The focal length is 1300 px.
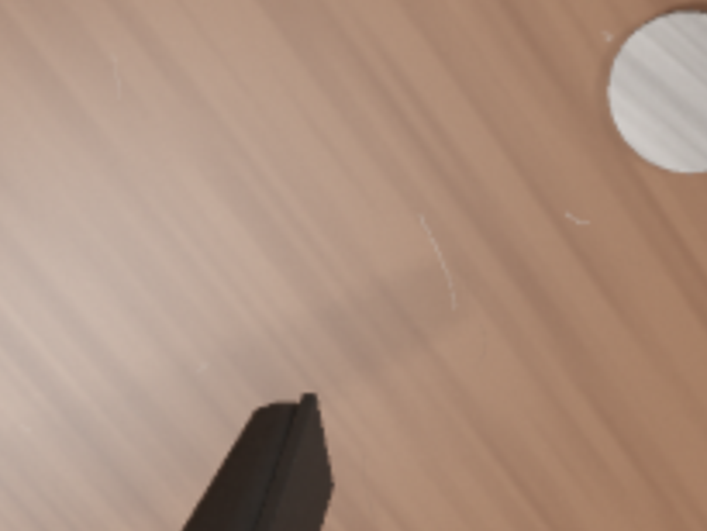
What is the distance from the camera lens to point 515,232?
0.603 feet

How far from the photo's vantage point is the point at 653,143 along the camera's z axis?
0.557 feet

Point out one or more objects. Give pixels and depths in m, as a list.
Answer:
- coin (691,91): 0.165 m

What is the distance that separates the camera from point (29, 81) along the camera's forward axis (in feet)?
0.658

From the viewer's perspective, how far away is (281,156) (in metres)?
0.192

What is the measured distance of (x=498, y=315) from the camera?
0.623 ft

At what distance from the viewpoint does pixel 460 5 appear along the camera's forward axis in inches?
6.85

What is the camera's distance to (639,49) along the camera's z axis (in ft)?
0.544
